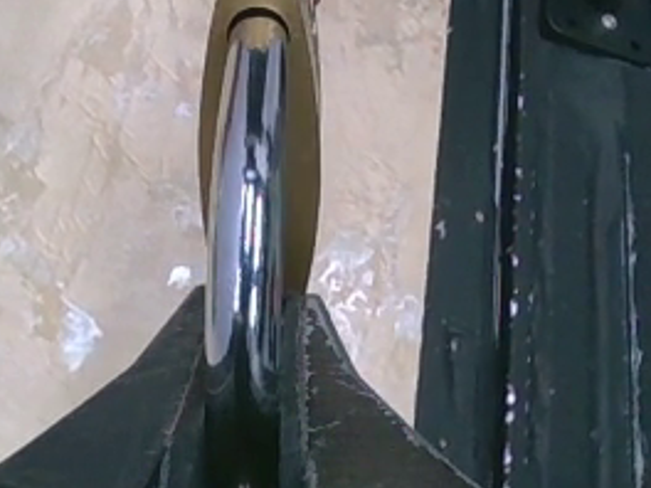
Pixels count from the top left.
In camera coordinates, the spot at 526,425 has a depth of 16.5 in.
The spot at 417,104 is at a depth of 18.4 in.
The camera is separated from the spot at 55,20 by 16.2 in.
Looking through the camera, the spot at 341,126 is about 17.6 in away.
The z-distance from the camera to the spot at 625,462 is 16.8 in.
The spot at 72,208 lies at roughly 15.0 in from the camera.
